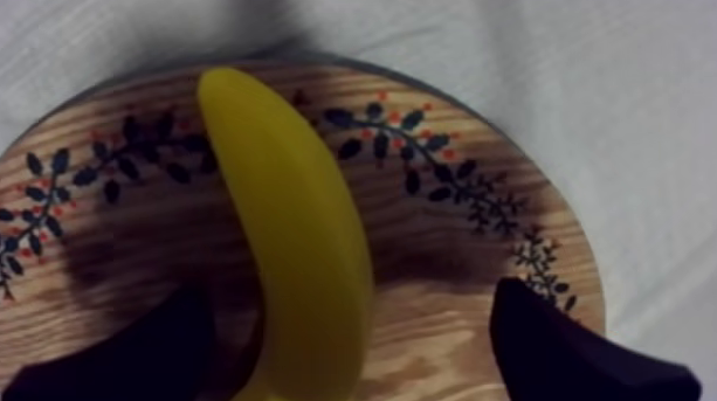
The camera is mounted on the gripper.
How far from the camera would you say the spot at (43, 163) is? 0.115m
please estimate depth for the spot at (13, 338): 0.131m
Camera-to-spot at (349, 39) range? 0.132m
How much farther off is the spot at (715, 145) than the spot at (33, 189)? 0.060m
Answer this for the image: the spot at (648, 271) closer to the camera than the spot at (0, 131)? No
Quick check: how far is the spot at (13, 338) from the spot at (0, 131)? 0.078m
